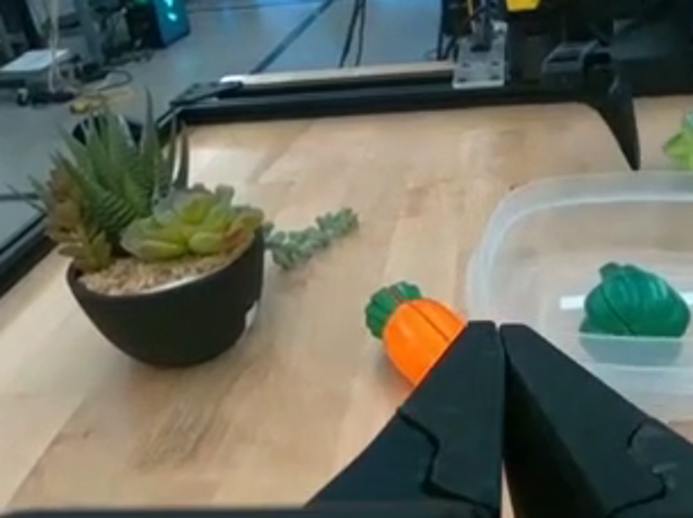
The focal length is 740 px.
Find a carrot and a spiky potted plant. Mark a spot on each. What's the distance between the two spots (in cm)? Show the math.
Carrot: at (414, 321), depth ~ 35.3 cm
Spiky potted plant: at (162, 239), depth ~ 37.3 cm
Gap across the image ~ 13.4 cm
Depth gap = 37.3 - 35.3 = 2.0 cm
Distance = sqrt(gap across the image**2 + depth gap**2) = sqrt(13.4**2 + 2.0**2) = 13.5 cm
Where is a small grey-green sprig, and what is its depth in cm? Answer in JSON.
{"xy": [291, 246], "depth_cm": 48.6}
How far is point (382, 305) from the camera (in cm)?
37.6
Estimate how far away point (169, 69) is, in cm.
400.9
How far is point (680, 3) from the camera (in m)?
0.44
